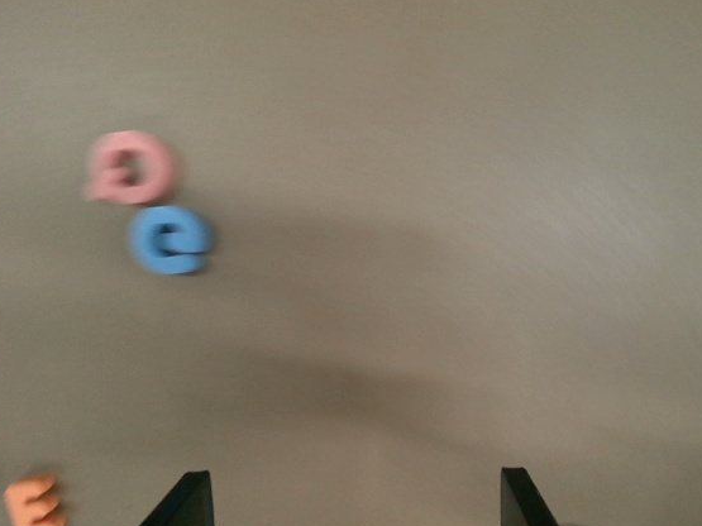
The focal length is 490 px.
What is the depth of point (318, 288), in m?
0.233
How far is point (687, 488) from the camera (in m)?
0.241
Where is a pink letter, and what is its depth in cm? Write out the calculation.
Position in the image: (111, 183)
Edge pixels: (129, 132), (129, 204)
Span in the image = 204 - 132 = 72 px
Real span ~ 3.2 cm
Distance from the camera = focal length * real span / span in the image = 490 * 3.2 / 72 = 21.8 cm
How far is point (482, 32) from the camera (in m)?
0.212
